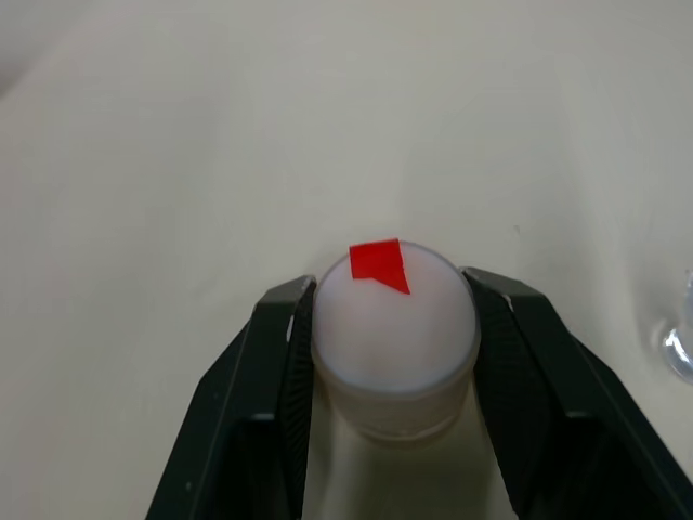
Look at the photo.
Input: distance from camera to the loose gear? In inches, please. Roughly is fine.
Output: Loose gear not visible
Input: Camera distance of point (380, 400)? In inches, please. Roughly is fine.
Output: 3 inches
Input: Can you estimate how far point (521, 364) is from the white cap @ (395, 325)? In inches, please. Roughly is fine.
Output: 1 inch
